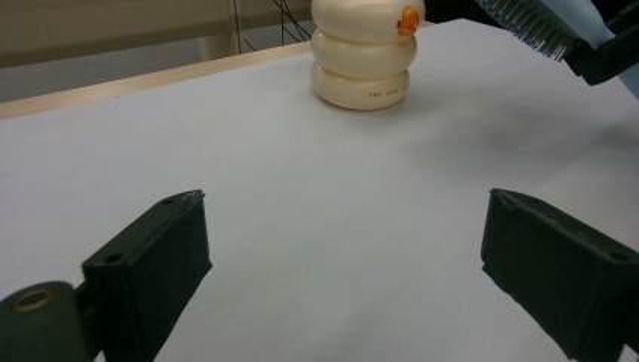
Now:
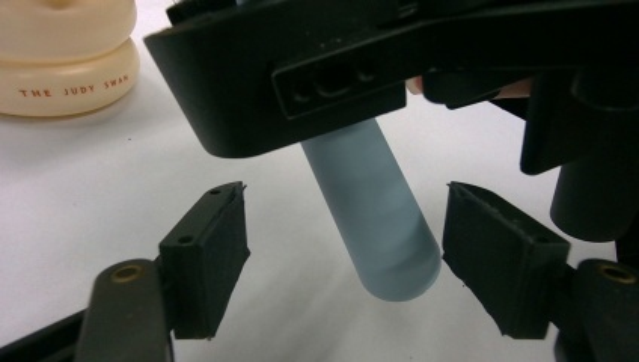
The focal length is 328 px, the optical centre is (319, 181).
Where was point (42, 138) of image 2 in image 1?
[372, 120]
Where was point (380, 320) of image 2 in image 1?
[621, 224]
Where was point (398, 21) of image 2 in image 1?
out of view
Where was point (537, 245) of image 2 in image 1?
on the gripper
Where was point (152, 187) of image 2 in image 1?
[438, 144]
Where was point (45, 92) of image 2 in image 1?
[378, 94]
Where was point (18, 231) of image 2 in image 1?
[386, 159]
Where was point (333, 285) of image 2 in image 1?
[576, 201]
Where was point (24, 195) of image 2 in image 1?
[380, 145]
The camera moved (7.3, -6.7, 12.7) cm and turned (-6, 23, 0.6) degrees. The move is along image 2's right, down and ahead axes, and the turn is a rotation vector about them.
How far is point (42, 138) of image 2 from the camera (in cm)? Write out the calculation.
Same point in image 1: (372, 120)
Lens distortion: small
Corrected for the turn = (372, 120) rotated by (6, -23, -0.6) degrees = (237, 82)
Parallax in x = 237 - 42 = 195 px
Pixels from centre = 237 - 319 = -82 px
Depth = (focal length · move right - pixels from centre · move ahead) / parallax = (328 · 7.3 - (-82) · 12.7) / 195 = (2394.4 - (-1041.4)) / 195 = 3435.8 / 195 = 17.6 cm
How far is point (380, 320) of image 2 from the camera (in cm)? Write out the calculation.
Same point in image 1: (621, 224)
Lens distortion: small
Corrected for the turn = (621, 224) rotated by (6, -23, -0.6) degrees = (435, 182)
Parallax in y = 182 - 320 = -138 px
Pixels from centre = 182 - 181 = 1 px
Depth = (focal length · move down - pixels from centre · move ahead) / parallax = (328 · (-6.7) - 1 · 12.7) / (-138) = (-2197.6 - 12.7) / (-138) = -2210.3 / (-138) = 16.0 cm
